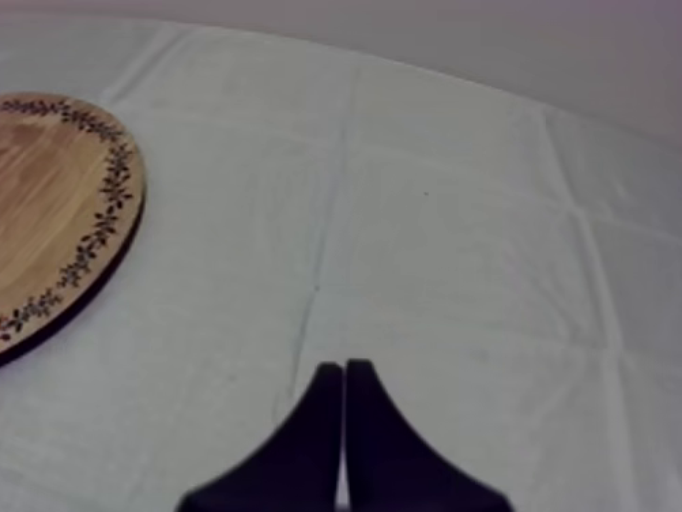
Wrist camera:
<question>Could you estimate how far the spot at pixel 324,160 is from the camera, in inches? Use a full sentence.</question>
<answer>Along the camera's viewing axis, the spot at pixel 324,160 is 17.4 in out.</answer>
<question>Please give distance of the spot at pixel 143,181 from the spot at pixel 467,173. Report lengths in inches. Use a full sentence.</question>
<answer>Measured in 3D, the distance from the spot at pixel 143,181 to the spot at pixel 467,173 is 11.0 in.</answer>
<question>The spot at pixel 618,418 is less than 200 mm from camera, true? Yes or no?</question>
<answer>no</answer>
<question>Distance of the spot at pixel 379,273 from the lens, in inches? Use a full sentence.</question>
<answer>The spot at pixel 379,273 is at a depth of 14.3 in.</answer>
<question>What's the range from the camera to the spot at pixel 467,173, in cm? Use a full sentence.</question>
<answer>Measured from the camera, the spot at pixel 467,173 is 47.0 cm away.</answer>
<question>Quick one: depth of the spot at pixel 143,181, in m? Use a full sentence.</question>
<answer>The spot at pixel 143,181 lies at roughly 0.371 m from the camera.</answer>
